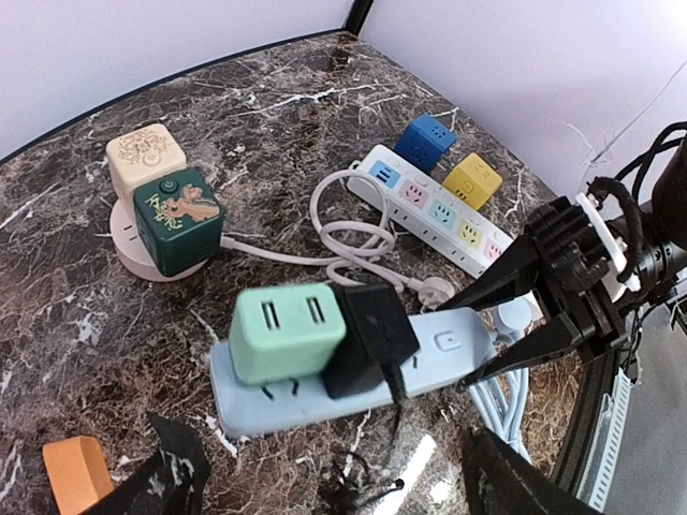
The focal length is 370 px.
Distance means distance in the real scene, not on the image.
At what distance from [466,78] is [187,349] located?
0.73 m

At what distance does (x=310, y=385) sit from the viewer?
0.17m

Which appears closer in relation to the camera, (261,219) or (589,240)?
(589,240)

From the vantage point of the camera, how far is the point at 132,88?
0.43 m

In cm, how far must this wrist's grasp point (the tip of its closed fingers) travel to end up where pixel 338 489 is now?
21.8

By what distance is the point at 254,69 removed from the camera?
510 millimetres

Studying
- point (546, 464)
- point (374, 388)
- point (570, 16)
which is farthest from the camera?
point (570, 16)

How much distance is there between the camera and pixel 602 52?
47.6 cm

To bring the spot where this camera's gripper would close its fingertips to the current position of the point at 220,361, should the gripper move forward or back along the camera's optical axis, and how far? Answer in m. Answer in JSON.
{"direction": "forward", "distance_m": 0.069}

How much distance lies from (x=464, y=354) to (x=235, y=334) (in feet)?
0.46

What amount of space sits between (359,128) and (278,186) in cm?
18.0

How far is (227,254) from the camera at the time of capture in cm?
34.1

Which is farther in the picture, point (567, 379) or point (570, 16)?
point (570, 16)

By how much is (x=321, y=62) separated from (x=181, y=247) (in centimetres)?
47.8

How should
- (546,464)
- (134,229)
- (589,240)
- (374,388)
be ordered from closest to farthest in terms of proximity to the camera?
(589,240), (374,388), (134,229), (546,464)

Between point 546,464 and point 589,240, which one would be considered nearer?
point 589,240

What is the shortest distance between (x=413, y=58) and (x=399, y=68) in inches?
3.72

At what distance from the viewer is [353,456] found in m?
0.28

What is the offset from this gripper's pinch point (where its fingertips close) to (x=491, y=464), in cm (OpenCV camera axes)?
(3.3, -0.7, -2.2)

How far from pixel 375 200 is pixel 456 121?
0.33 meters

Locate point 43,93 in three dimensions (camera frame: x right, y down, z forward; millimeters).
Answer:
(-345, -197, 312)

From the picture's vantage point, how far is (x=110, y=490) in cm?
19.6

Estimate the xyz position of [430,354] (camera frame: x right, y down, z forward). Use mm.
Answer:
(56, 55, 203)

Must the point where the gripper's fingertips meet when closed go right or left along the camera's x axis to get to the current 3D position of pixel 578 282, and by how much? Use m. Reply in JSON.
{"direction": "right", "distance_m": 0.102}

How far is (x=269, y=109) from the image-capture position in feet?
1.54

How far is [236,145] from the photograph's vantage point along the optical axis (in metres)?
0.41

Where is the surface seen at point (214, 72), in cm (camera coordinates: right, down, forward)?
(-17.7, -27.5, 47.7)
